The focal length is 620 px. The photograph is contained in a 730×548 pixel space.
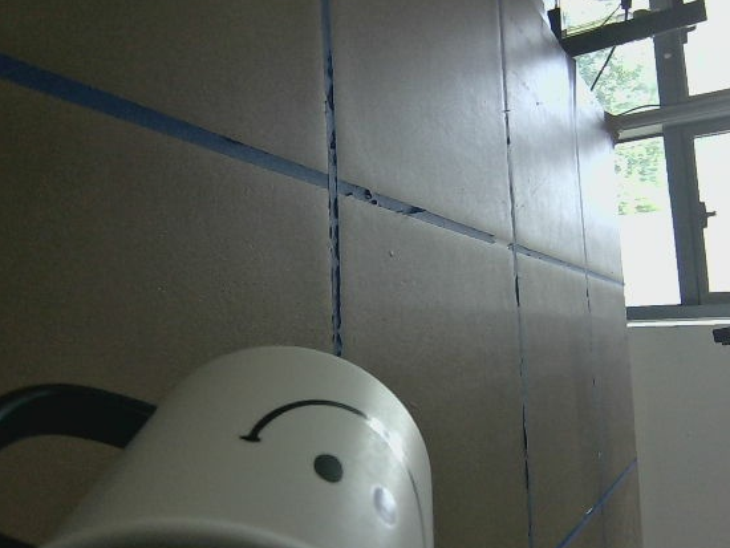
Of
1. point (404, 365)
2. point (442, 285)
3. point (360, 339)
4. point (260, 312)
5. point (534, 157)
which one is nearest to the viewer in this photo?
point (260, 312)

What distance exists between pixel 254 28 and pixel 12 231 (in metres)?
0.195

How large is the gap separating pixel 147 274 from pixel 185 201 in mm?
44

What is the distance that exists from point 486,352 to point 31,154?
1.609ft

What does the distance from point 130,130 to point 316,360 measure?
19.1 cm

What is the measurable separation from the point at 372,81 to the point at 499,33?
0.356m

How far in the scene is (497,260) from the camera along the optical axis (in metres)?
0.691

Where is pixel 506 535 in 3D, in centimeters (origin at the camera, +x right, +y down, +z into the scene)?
(15.1, 28.0, 65.2)

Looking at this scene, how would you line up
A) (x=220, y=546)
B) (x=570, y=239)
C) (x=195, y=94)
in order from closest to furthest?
(x=220, y=546) < (x=195, y=94) < (x=570, y=239)

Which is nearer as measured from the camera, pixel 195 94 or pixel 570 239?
pixel 195 94

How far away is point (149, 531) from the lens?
0.089 meters

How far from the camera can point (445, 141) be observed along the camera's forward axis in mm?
594

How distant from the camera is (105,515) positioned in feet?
0.305

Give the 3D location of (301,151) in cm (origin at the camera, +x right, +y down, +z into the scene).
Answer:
(-4.0, -7.8, 39.7)

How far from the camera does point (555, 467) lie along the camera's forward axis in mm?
826

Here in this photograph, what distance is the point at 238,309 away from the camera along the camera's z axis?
0.337m

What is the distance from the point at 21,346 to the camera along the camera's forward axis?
9.35 inches

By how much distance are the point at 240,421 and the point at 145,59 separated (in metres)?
0.236

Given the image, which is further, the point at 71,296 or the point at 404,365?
the point at 404,365

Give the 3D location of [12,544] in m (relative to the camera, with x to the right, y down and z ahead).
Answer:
(-0.067, 0.052, 0.118)

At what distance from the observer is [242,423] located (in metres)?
0.117

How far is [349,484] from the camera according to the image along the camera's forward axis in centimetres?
11.0
